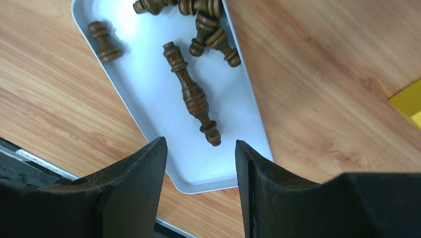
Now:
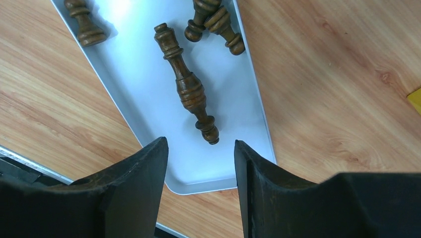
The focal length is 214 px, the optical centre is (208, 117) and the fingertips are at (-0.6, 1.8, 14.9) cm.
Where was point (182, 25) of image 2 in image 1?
[187, 43]
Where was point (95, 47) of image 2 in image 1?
[112, 63]
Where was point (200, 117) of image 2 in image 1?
[203, 122]
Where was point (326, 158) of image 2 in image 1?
[320, 158]
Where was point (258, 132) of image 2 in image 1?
[256, 134]
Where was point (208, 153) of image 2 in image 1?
[211, 154]
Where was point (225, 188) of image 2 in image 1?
[228, 187]
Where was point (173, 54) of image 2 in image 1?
[179, 67]
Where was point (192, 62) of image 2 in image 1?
[196, 73]
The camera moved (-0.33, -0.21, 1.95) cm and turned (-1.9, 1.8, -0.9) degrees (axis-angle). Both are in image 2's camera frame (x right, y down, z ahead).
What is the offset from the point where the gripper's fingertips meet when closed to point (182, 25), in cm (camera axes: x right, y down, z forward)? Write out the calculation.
In image 1: (187, 43)
Lens distortion: small
Without the rotation = (187, 43) rotated by (1.9, -1.8, 0.9) degrees = (181, 34)
Disparity in y = 34 − 25 = 9 px, too small to triangulate
Estimated depth ≈ 13.1 cm
Right of the camera = (x − centre x) × depth / focal length = (182 − 208) × 13.1 / 214 = -1.6 cm
Down from the camera = (y − centre y) × depth / focal length = (25 − 117) × 13.1 / 214 = -5.6 cm
Offset = (right, down, depth) − fingertips = (-1.6, -5.6, 13.1) − (-0.6, 1.8, 14.9) = (-1.0, -7.4, -1.8) cm
If I closed now, would that point be between the fingertips? no
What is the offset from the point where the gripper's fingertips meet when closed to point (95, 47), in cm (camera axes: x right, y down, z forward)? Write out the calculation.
In image 1: (112, 63)
Lens distortion: small
Without the rotation = (112, 63) rotated by (1.9, -1.8, 0.9) degrees = (104, 53)
Disparity in x = 104 − 95 = 9 px, too small to triangulate
Estimated depth ≈ 14.5 cm
Right of the camera = (x − centre x) × depth / focal length = (95 − 208) × 14.5 / 214 = -7.7 cm
Down from the camera = (y − centre y) × depth / focal length = (47 − 117) × 14.5 / 214 = -4.7 cm
Offset = (right, down, depth) − fingertips = (-7.7, -4.7, 14.5) − (-0.6, 1.8, 14.9) = (-7.1, -6.5, -0.4) cm
If I closed now, would that point be between the fingertips? no
